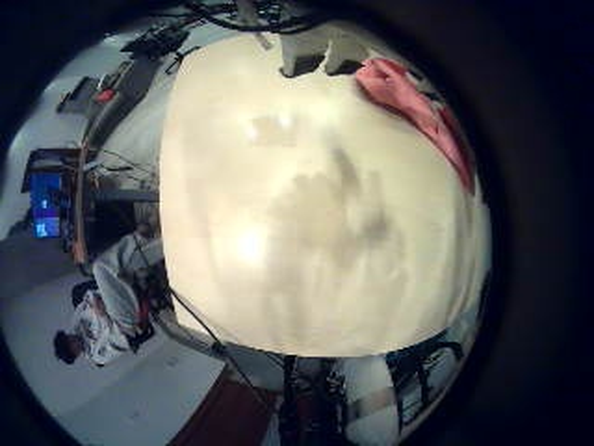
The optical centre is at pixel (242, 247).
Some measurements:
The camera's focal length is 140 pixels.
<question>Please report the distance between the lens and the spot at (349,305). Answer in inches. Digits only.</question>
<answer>6.1</answer>
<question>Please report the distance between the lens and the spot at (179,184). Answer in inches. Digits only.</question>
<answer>8.4</answer>
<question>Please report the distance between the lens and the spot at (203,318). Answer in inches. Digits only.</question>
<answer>10.0</answer>
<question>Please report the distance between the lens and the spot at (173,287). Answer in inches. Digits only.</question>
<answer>10.4</answer>
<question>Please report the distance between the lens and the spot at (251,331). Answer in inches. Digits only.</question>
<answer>8.6</answer>
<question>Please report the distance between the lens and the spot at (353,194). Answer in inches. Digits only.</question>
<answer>5.1</answer>
